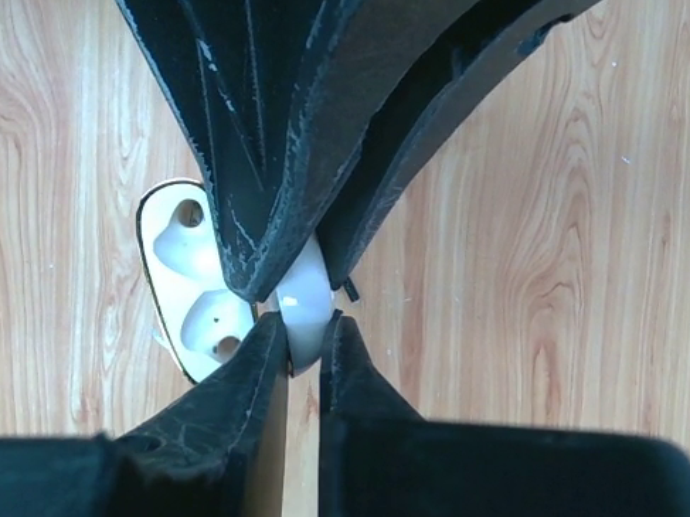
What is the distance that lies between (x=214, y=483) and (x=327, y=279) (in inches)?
3.13

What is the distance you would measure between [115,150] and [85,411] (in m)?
0.16

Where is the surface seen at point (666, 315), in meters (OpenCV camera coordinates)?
(0.224, 0.040, 0.431)

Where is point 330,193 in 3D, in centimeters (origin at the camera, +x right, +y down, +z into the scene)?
(-0.3, -1.1, 10.4)

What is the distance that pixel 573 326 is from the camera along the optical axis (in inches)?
16.56

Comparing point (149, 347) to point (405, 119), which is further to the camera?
point (149, 347)

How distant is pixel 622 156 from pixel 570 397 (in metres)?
0.17

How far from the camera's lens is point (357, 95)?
7.8 cm

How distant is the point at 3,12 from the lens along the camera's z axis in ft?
1.15

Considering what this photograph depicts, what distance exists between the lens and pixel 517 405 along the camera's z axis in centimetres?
41.8

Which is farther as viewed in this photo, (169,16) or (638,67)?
(638,67)

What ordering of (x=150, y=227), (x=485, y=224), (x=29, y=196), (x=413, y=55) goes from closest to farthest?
(x=413, y=55), (x=150, y=227), (x=29, y=196), (x=485, y=224)

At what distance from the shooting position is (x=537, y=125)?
40.7 cm

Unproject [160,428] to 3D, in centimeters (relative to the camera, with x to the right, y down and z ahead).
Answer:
(-2.4, 2.2, 7.9)

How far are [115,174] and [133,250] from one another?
1.85 inches

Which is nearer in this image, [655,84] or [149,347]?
[149,347]

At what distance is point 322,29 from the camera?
0.06 metres

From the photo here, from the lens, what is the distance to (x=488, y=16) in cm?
7.8

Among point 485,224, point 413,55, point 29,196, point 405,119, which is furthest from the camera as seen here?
point 485,224

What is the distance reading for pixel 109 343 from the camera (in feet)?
1.22

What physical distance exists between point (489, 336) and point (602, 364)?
0.09 m

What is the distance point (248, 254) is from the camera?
12.2 cm

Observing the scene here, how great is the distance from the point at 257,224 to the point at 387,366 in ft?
0.98
